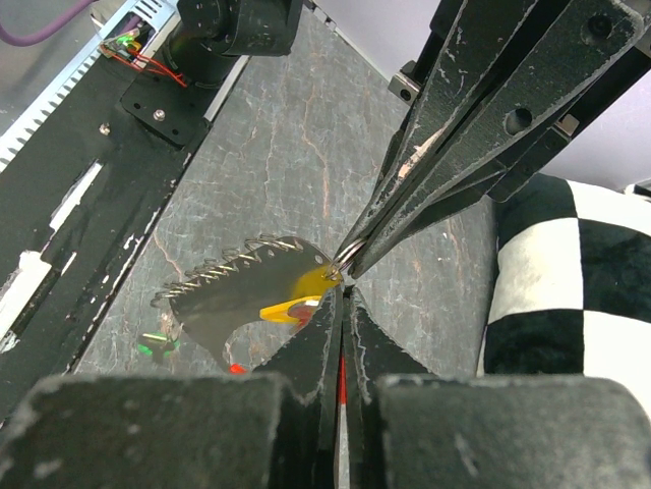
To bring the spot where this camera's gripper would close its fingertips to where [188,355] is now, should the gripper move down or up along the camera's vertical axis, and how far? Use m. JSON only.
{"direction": "down", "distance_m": 0.082}

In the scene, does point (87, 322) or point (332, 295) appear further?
point (87, 322)

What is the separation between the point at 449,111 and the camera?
0.148 metres

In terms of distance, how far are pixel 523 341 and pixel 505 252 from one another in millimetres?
174

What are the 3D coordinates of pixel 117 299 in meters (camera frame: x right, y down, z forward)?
(-0.174, 0.046, 0.377)

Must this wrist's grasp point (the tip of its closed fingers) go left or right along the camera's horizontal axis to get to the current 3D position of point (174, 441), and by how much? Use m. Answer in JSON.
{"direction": "left", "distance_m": 0.017}

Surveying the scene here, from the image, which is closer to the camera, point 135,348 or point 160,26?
point 135,348

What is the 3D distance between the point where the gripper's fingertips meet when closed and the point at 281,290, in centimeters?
4.0

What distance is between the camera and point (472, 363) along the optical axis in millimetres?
648

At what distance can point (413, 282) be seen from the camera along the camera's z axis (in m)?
0.614

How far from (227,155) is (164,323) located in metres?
0.191

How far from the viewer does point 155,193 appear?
42.0 cm

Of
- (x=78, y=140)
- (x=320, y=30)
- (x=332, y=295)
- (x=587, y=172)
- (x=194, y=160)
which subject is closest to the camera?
(x=332, y=295)

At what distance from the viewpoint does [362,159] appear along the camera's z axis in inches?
24.28

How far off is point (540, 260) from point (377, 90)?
357mm

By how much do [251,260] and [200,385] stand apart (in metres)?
0.157

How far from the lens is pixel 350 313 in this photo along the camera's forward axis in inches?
4.55

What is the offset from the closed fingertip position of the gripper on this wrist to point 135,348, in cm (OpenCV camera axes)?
(-16.5, 7.0, 22.6)

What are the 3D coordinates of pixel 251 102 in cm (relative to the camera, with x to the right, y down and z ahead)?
(-8.6, -16.7, 52.3)

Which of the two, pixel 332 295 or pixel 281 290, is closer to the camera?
pixel 332 295

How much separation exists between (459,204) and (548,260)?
50.2cm

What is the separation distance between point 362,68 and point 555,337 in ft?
1.561

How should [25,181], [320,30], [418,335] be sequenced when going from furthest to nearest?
1. [320,30]
2. [418,335]
3. [25,181]

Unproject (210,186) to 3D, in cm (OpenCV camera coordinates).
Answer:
(-11.8, -5.9, 45.9)

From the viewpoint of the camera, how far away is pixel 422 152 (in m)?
0.153

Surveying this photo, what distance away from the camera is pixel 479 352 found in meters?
0.663

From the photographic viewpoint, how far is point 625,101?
2.285 ft
